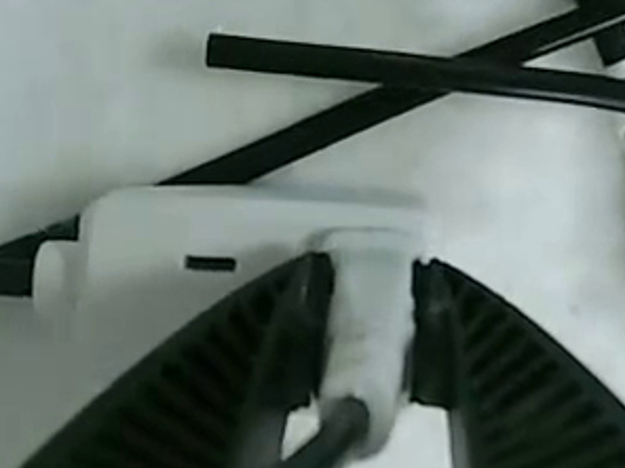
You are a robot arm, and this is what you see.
> Is the plug seen at column 364, row 367 at less than 2 in from the camera?
no
> How distant is the plug seen at column 364, row 367 from point column 79, row 110? Report lengths in inches.
2.6
> Figure out whether point column 98, row 279 or point column 389, row 325 is nearer the camera.
point column 389, row 325
> If I'm looking through this camera, how far away is point column 414, row 186? Report lengths in inches.
5.9
> For this image, determine the depth of point column 604, row 452. Report lengths in inches.
3.8
> i need the depth for point column 131, row 7
Report lengths in inches.
5.9
> How far away does point column 79, row 110 sit from the point where this was shot? Report lengths in inches.
6.0
> Point column 389, row 325 is how far from point column 98, row 279? Report lengths in inches.
1.9
